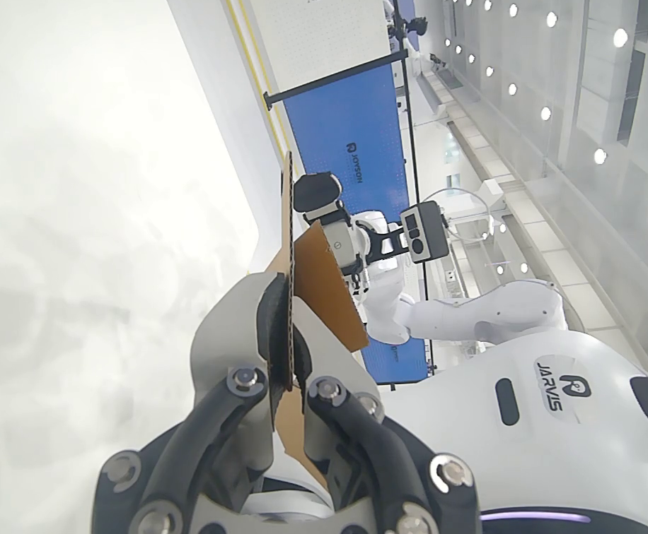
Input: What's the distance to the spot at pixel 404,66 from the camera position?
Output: It's about 9.2 ft away.
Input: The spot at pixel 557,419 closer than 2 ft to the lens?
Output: Yes.
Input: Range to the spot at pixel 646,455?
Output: 1.2 ft from the camera.
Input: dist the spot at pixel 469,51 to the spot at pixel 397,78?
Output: I'd say 17.4 ft.
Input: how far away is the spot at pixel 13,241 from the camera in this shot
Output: Depth: 0.9 ft.
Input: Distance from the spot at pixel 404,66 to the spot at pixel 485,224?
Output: I'd say 14.6 ft.
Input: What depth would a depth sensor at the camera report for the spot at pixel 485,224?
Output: 21.4 ft or so.
